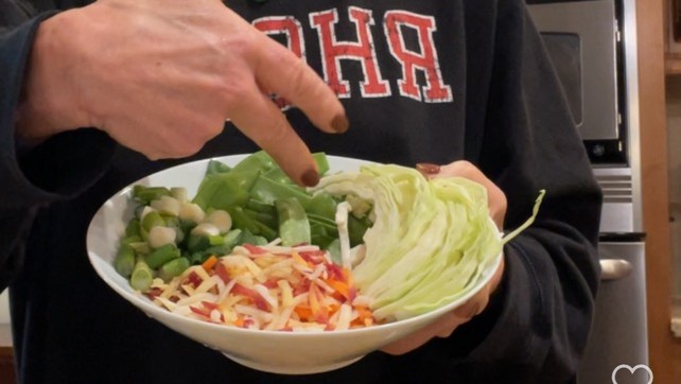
Q: Tell me how long the red block letter on sweatshirt at (416, 56) is, end to end. Give it in millimetres.
A: 70 millimeters.
Q: Test: the green vegetable at (419, 237) width greater than 150 millimeters? Yes or no?
A: No.
Q: Compute the real length of the salad in bowl at (297, 257). Give it in millimetres.
A: 234 millimeters.
Q: Between the red block letter on sweatshirt at (416, 56) and the salad in bowl at (297, 257), what's closest to the camera?
A: The salad in bowl.
